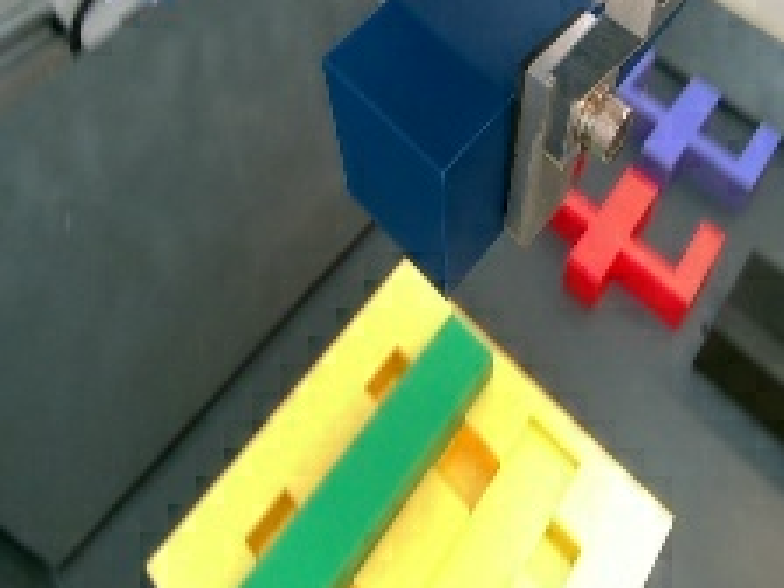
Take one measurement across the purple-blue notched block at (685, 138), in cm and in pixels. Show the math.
Real size ~ 10.2 cm
Opposite edges: (661, 181), (713, 90)
Size in the image = sqrt((713 - 661)**2 + (181 - 90)**2) = 105 px
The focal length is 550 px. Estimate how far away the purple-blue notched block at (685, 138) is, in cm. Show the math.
Distance = focal length * real size / size in the image = 550 * 10.2 / 105 = 53.4 cm
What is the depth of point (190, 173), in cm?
41.7
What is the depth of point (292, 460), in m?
0.36
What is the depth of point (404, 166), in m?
0.13
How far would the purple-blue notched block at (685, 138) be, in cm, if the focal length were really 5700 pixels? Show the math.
Distance = focal length * real size / size in the image = 5700 * 10.2 / 105 = 553.7 cm
